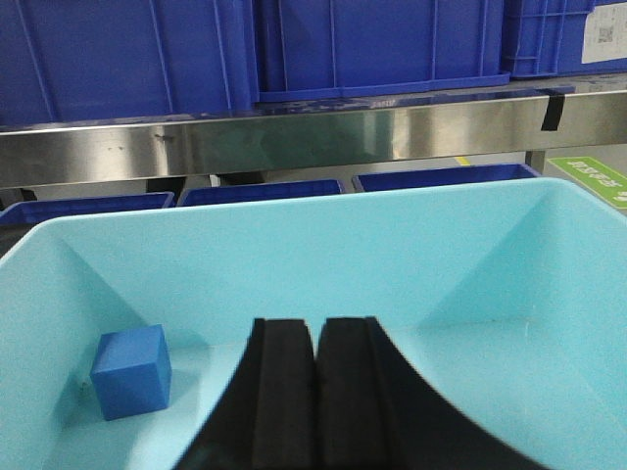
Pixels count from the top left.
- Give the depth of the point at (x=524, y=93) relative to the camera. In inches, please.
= 20.9
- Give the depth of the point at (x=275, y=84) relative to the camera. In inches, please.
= 27.1
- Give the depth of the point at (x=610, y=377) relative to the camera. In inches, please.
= 10.5
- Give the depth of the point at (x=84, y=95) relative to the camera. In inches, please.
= 22.1
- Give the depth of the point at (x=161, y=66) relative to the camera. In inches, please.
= 22.1
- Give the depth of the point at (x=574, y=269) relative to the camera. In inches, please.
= 11.5
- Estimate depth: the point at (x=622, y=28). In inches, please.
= 26.9
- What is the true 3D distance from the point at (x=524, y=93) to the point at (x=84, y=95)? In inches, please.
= 19.5
